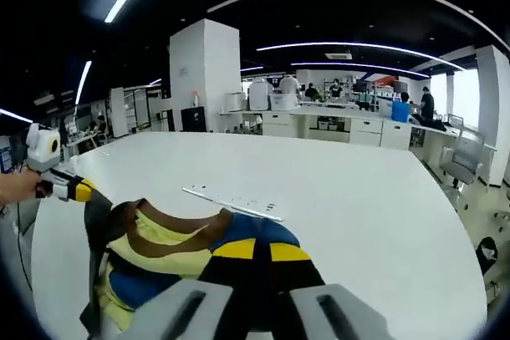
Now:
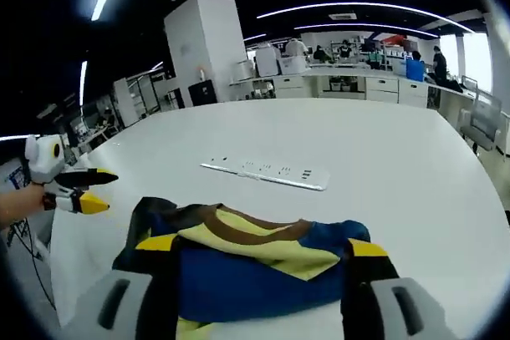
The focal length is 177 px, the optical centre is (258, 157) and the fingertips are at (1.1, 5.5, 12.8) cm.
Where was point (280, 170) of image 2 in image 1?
[249, 201]
